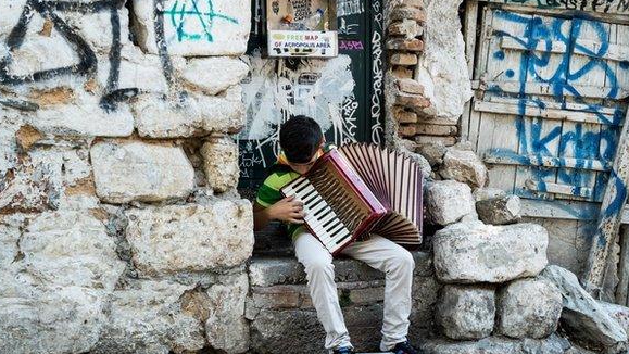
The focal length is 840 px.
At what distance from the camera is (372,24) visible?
17.5 ft

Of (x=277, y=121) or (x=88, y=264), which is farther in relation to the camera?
(x=277, y=121)

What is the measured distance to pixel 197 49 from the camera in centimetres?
418

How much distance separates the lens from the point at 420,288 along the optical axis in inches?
186

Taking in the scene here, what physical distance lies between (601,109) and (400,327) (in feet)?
7.93

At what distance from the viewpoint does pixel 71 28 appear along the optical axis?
3.93 meters

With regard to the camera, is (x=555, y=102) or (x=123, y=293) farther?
(x=555, y=102)

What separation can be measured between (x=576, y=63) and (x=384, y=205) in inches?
87.5

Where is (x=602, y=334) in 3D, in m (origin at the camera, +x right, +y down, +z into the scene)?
(1.66, 0.91, 4.87)

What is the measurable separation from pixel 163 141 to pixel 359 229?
1.06 meters

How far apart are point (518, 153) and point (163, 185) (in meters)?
2.66

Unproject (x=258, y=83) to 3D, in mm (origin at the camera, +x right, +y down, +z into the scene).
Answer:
(-344, -571, 5137)

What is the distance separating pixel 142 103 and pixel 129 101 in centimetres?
6

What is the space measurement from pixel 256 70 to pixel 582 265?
2.69 meters

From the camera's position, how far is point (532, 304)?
4.64 m

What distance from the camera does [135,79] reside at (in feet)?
13.3

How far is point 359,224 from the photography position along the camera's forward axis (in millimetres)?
4208

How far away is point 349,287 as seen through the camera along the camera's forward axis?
460 cm

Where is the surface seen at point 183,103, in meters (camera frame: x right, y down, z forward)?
(-0.65, -0.36, 4.15)

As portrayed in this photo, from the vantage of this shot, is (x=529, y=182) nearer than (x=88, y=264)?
No

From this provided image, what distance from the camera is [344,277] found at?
4.60 m
